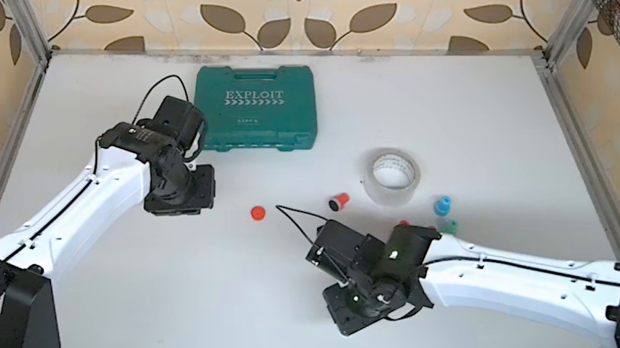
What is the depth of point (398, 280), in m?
0.57
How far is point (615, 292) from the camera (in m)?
0.45
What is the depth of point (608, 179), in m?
1.08
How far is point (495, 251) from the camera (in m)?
0.54
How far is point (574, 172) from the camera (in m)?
1.03
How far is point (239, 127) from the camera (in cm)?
104.3
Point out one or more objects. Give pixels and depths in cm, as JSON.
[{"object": "clear tape roll", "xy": [393, 177], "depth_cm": 101.6}]
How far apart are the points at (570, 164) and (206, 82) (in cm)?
74.0
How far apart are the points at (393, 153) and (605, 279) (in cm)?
55.0
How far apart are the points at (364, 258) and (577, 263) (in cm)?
22.7
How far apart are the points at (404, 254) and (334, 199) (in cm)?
38.3
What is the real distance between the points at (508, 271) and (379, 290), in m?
0.14
